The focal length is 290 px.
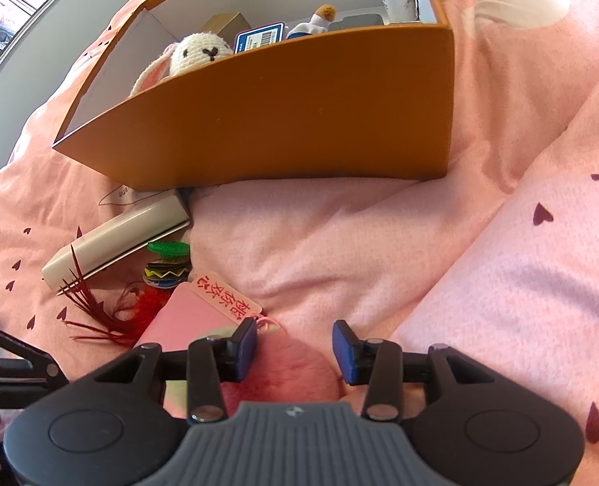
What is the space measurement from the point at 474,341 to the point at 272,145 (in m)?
0.147

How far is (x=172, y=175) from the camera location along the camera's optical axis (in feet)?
0.754

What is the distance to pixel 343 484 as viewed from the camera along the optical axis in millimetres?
35

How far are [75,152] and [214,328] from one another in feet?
0.627

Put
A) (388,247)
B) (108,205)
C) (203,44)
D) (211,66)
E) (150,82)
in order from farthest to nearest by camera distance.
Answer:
1. (108,205)
2. (150,82)
3. (203,44)
4. (388,247)
5. (211,66)

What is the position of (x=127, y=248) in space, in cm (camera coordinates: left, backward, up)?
(15.1, -23.3, -0.4)

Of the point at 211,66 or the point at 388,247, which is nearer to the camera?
the point at 211,66

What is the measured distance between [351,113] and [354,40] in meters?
0.045

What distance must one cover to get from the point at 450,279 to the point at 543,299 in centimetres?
5.5

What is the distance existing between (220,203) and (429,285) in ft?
0.534

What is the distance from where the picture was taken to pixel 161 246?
226mm

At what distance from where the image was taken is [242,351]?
107 millimetres

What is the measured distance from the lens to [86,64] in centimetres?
33.6

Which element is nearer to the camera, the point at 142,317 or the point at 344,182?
the point at 344,182

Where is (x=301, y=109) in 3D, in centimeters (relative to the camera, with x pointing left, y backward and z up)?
(-0.1, -13.3, 6.4)

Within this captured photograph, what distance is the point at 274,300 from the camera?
19.0 centimetres

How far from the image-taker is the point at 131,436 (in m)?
0.041

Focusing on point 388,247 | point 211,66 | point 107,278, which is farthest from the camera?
point 107,278

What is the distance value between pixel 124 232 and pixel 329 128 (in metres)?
0.192

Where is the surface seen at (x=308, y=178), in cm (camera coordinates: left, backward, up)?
(-0.7, -20.5, 4.5)

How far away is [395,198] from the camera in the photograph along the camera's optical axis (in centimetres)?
17.2

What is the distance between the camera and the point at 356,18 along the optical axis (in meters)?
0.140

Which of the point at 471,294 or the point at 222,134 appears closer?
the point at 471,294
